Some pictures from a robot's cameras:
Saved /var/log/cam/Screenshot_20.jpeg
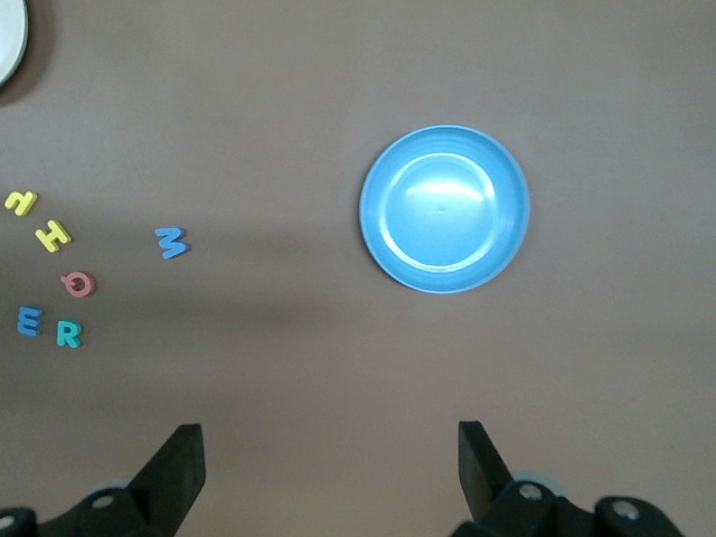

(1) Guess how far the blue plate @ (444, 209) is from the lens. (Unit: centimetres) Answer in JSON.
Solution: {"estimate_cm": 52.9}
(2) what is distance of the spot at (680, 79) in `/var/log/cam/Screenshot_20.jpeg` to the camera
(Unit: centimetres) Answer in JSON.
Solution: {"estimate_cm": 50.6}
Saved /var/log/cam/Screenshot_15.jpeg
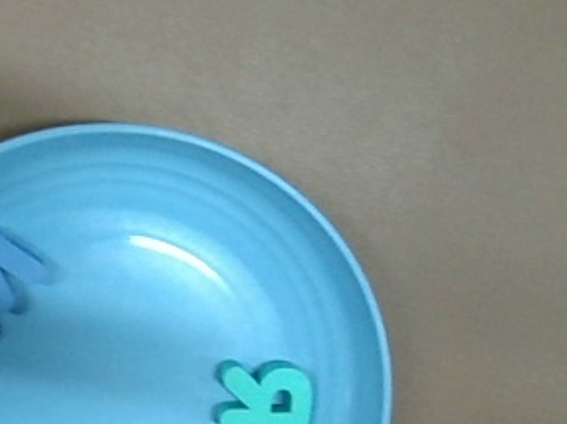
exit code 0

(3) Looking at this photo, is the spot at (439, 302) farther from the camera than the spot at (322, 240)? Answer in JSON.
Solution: {"estimate": true}
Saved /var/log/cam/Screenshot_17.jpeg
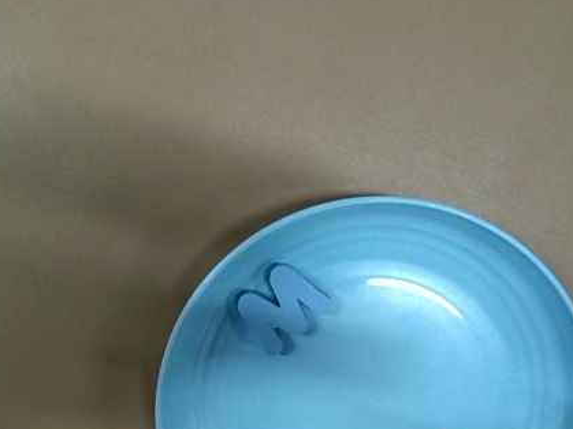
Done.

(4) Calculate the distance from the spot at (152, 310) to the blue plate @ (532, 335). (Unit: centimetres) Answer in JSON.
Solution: {"estimate_cm": 17.8}
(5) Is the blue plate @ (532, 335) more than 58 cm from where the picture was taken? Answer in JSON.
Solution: {"estimate": false}
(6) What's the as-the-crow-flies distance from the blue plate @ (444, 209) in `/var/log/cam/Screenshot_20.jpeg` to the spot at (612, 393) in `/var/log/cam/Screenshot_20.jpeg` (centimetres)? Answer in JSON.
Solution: {"estimate_cm": 33.2}
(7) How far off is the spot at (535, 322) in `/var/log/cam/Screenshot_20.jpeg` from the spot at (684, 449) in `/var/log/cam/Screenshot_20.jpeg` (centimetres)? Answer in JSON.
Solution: {"estimate_cm": 27.5}
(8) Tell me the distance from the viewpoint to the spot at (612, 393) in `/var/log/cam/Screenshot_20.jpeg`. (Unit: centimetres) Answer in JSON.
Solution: {"estimate_cm": 56.7}
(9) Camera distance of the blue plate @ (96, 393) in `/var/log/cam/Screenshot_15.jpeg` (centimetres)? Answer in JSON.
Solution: {"estimate_cm": 27.0}
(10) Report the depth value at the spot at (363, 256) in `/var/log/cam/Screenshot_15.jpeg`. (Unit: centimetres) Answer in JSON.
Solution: {"estimate_cm": 29.7}
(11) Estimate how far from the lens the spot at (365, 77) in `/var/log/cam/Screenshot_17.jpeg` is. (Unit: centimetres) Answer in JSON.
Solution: {"estimate_cm": 24.4}
